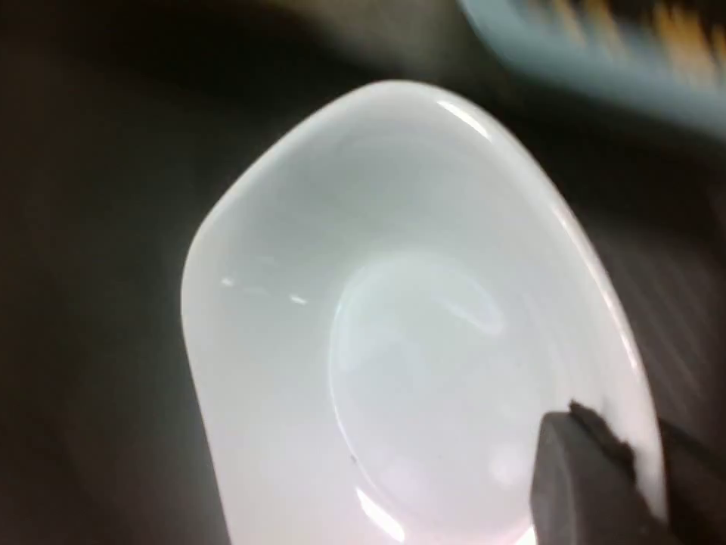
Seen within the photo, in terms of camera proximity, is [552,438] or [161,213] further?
[161,213]

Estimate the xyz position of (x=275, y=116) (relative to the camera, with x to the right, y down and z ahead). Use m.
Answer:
(-0.043, -0.076, 0.336)

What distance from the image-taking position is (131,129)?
337 millimetres

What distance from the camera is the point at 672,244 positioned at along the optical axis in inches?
12.95

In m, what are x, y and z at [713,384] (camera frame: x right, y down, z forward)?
(0.159, 0.051, 0.316)

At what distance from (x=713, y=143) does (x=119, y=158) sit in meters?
0.282

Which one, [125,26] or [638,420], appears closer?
[638,420]

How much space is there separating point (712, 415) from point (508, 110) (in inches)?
6.66

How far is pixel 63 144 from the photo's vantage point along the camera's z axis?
1.102 ft

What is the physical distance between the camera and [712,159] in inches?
13.00

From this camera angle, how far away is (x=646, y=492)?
0.311 feet

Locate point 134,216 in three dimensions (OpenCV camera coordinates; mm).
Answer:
(-111, -27, 332)

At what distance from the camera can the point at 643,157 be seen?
33.3cm

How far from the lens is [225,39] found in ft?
1.113

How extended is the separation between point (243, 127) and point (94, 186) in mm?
78

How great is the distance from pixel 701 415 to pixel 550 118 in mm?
155

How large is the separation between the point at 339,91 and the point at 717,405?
0.748 feet

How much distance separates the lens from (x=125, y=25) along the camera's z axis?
340 mm

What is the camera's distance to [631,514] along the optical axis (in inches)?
3.44

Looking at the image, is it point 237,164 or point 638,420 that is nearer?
point 638,420

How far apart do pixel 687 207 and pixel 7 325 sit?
12.95 inches
